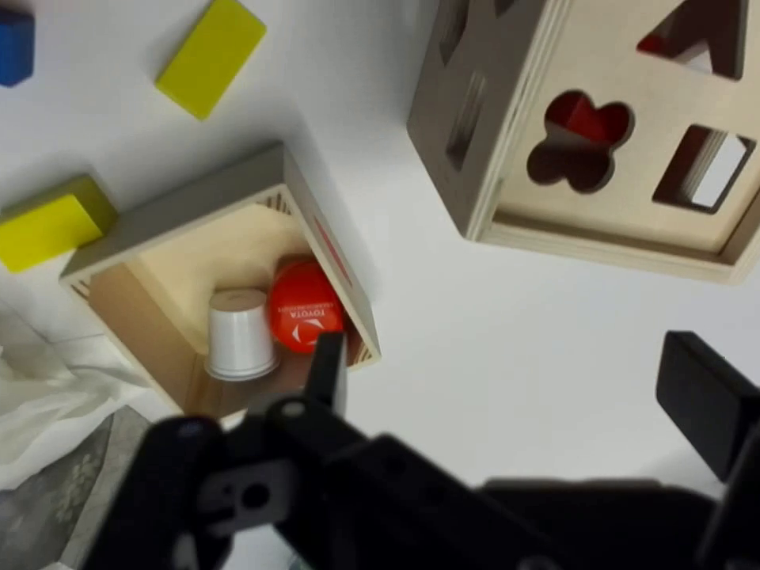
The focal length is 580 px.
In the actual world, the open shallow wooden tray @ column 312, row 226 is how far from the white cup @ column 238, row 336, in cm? The distance is about 8.9 cm.
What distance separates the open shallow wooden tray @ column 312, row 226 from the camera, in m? Its depth is about 0.318 m.
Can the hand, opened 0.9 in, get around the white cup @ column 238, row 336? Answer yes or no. no
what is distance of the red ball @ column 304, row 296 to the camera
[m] 0.350 m.
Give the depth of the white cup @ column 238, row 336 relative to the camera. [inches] Close to 14.0 in.
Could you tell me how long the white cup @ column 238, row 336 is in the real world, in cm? 5.9 cm.
